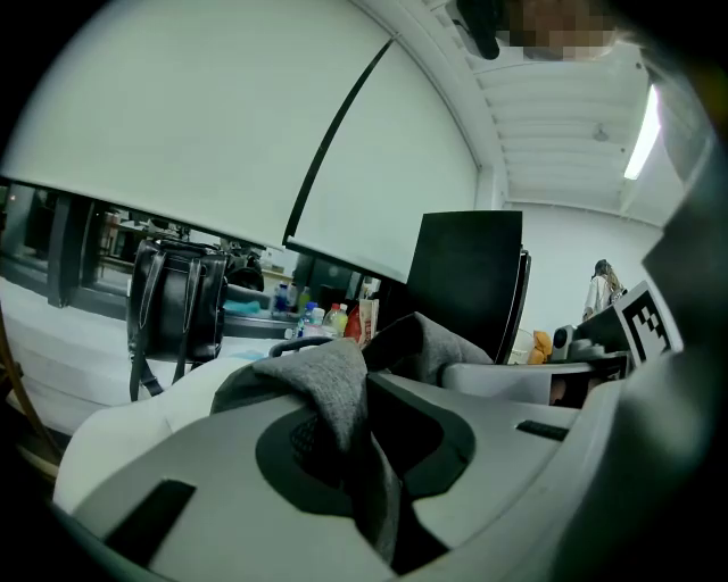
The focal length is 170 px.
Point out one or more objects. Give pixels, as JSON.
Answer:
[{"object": "black handbag", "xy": [175, 306]}, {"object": "grey backpack fabric", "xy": [331, 391]}]

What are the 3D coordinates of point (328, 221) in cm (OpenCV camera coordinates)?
(-13.5, -26.7, 61.3)

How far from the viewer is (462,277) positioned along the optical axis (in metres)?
0.480

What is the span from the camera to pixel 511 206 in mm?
2108

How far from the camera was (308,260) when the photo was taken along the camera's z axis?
1.236 metres

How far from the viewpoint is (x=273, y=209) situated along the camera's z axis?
0.476 meters

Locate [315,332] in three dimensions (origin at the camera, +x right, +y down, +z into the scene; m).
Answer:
(-0.161, 0.136, 0.551)

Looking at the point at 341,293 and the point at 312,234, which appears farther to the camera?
the point at 341,293

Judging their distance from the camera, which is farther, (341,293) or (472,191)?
(472,191)

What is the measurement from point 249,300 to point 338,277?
668 millimetres

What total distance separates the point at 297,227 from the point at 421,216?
2.552 ft

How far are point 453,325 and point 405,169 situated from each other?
84.8 centimetres

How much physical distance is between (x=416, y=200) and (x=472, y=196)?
3.986 ft

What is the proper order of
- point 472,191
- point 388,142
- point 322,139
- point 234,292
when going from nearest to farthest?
point 322,139, point 388,142, point 234,292, point 472,191

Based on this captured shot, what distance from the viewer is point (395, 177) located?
0.783 meters

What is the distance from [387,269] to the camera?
88.2 centimetres

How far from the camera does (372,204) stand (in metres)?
0.729

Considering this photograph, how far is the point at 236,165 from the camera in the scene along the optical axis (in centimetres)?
36.3
